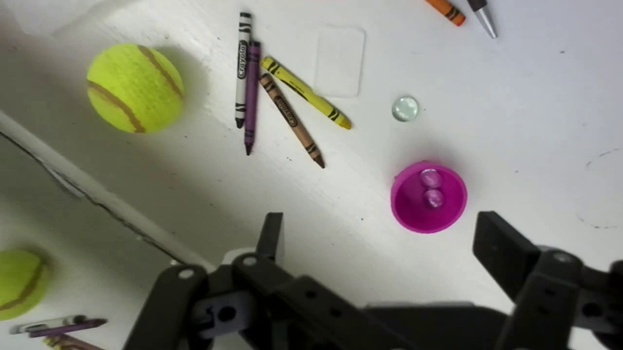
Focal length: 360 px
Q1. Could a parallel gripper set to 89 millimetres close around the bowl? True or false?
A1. true

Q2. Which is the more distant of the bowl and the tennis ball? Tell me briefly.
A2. The bowl is deeper.

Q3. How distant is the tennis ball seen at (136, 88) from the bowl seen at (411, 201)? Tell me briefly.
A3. Close to 234 millimetres.

